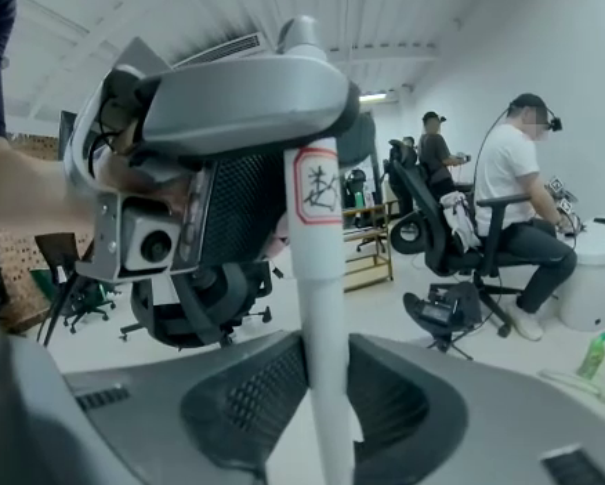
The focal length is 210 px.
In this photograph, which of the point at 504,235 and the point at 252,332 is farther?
the point at 252,332

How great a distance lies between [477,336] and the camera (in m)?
0.83

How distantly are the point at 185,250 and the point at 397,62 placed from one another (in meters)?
4.01

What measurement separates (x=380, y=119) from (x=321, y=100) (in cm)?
475.8

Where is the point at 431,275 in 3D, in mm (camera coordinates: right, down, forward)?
(1120, 310, 1610)

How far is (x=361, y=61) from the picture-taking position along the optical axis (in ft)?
7.30

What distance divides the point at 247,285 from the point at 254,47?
2423 mm

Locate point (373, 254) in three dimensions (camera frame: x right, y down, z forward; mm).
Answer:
(695, 129, 1966)

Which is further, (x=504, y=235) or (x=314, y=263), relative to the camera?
(x=504, y=235)

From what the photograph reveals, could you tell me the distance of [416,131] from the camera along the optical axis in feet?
10.96

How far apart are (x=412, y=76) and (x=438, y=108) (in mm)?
1074

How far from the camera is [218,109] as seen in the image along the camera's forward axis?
0.200 feet

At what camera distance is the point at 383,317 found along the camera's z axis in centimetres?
127.0

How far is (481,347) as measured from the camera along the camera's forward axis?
2.470 ft

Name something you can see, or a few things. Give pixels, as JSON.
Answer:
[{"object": "green bottle", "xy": [594, 353]}]

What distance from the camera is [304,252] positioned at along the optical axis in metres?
0.08

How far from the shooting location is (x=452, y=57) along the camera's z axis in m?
1.68

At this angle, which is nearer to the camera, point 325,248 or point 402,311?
point 325,248
